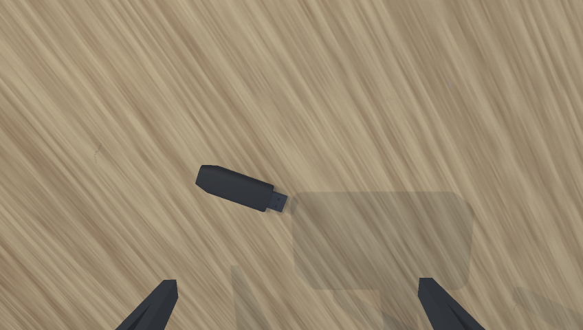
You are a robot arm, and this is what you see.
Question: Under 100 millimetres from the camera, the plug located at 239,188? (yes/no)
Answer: No

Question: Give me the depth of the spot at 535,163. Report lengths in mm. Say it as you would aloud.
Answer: One hundred fifty-three millimetres

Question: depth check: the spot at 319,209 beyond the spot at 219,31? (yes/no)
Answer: Yes

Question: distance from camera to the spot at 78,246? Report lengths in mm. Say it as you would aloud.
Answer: One hundred seventy-two millimetres

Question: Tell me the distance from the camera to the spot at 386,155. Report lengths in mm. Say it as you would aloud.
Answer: One hundred fifty-four millimetres

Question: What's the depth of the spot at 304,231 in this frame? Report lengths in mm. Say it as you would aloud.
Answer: One hundred sixty-six millimetres

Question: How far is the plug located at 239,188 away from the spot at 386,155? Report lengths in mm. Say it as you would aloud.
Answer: Sixty-four millimetres

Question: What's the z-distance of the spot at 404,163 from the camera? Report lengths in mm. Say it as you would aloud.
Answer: One hundred fifty-five millimetres

